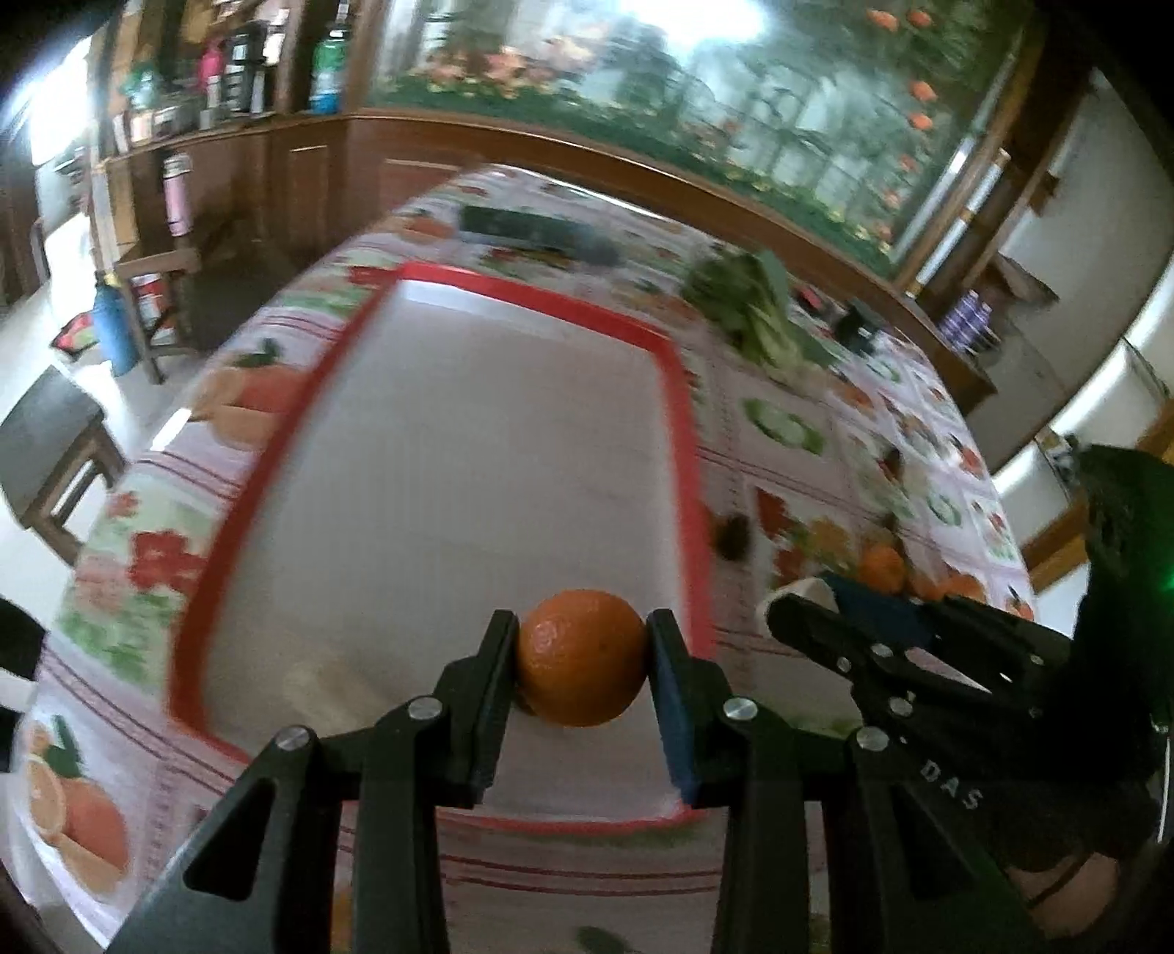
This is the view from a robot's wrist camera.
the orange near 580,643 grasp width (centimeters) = 3.1
